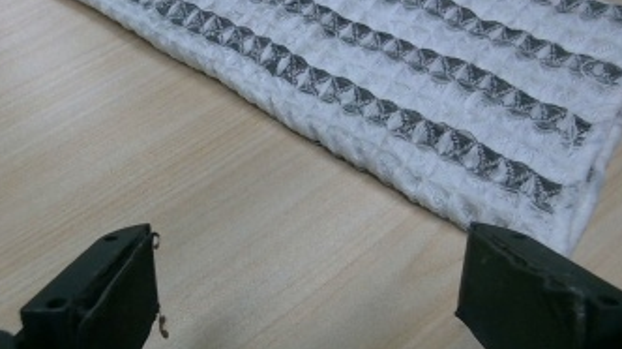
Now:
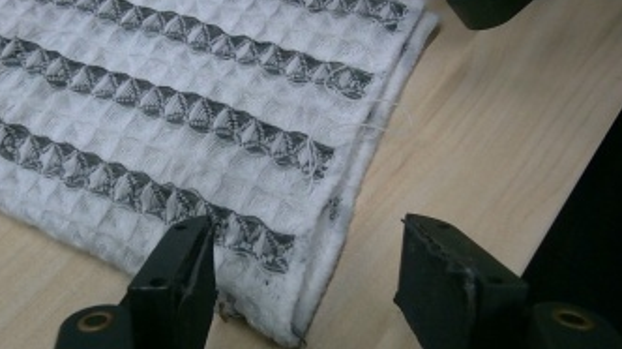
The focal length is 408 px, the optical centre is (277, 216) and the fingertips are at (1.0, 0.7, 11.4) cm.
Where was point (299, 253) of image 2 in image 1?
[566, 200]
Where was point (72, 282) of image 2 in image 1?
[343, 188]
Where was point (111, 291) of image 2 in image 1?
[377, 205]
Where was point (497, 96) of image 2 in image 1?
out of view
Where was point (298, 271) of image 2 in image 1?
[565, 214]
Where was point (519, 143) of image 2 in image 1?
out of view
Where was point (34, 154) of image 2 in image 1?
[310, 83]
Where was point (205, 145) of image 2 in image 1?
[472, 100]
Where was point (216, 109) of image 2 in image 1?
[478, 75]
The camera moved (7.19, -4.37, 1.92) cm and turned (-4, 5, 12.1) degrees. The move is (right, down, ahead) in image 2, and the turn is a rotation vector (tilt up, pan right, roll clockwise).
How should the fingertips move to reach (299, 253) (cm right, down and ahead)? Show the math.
Match in image 1: (566, 200)
Lens distortion: small
Without the rotation = (566, 200) rotated by (4, -5, -12.1) degrees = (506, 119)
Shift in x = 506 - 299 = 207 px
Pixels from centre = 506 - 277 = 229 px
Depth = (focal length * move right - pixels from centre * move ahead) / shift = (408 * 7.19 - 229 * 1.92) / 207 = (2933.52 - 439.68) / 207 = 2493.84 / 207 = 12.0 cm
Right of the camera = (x - centre x) * depth / focal length = (299 - 277) * 12.0 / 408 = 0.6 cm
Down from the camera = (y - centre y) * depth / focal length = (253 - 216) * 12.0 / 408 = 1.1 cm
Offset = (right, down, depth) - fingertips = (0.6, 1.1, 12.0) - (1.0, 0.7, 11.4) = (-0.4, 0.4, 0.6) cm
Would the fingertips close on that exact spot? maybe
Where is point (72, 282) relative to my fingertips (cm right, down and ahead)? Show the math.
Match in image 1: (343, 188)
Lens distortion: small
Without the rotation = (343, 188) rotated by (4, -5, -12.1) degrees = (297, 150)
Shift in x = 297 - 72 = 225 px
Pixels from centre = 297 - 277 = 20 px
Depth = (focal length * move right - pixels from centre * move ahead) / shift = (408 * 7.19 - 20 * 1.92) / 225 = (2933.52 - 38.4) / 225 = 2895.12 / 225 = 12.9 cm
Right of the camera = (x - centre x) * depth / focal length = (72 - 277) * 12.9 / 408 = -6.5 cm
Down from the camera = (y - centre y) * depth / focal length = (282 - 216) * 12.9 / 408 = 2.1 cm
Offset = (right, down, depth) - fingertips = (-6.5, 2.1, 12.9) - (1.0, 0.7, 11.4) = (-7.5, 1.4, 1.5) cm
Would the fingertips close on that exact spot? no
